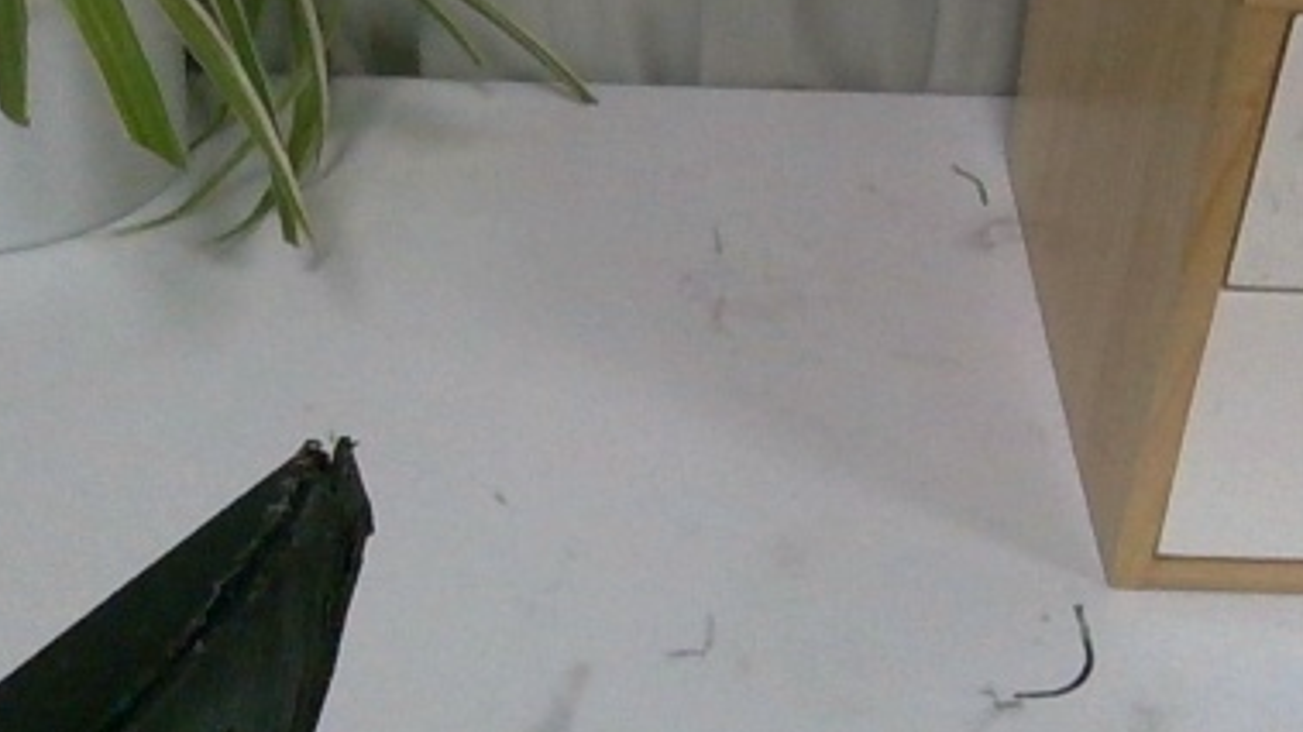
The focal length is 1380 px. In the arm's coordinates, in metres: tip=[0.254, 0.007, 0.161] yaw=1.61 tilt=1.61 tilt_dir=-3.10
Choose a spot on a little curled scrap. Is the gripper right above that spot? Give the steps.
Little curled scrap: pixel (1088, 658)
Where the gripper would land: below the image
Error right in the image ≈ 0.095 m
Error up in the image ≈ 0.212 m
Image right, in the arm's axes = (cos(yaw), sin(yaw)) = (cos(1.61), sin(1.61)) = (-0.039, 0.999)
Image up, in the arm's axes = (-sin(yaw), cos(yaw)) = (-0.999, -0.039)
Move = error right × image right + error up × image up = 0.095 × (-0.039, 0.999) + 0.212 × (-0.999, -0.039) = (-0.215, 0.087) m
New position = tip + move = (0.254, 0.007) + (-0.215, 0.087) = (0.039, 0.094) m
Length of the move = √((-0.215)² + 0.087²) = 0.232 m
Lined up (within 0.02 m)? 0.232 ≥ 0.02, so no
